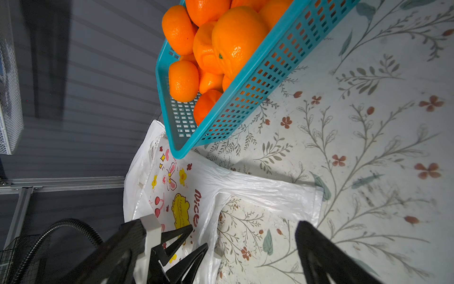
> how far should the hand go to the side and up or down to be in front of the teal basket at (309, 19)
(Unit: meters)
right: 0.09, up: 0.12
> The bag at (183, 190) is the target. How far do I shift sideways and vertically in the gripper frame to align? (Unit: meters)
left: 0.08, down: 0.16
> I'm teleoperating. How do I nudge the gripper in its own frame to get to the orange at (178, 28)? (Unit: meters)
left: 0.07, up: 0.12, forward: 0.27
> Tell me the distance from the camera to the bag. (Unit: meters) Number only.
0.35
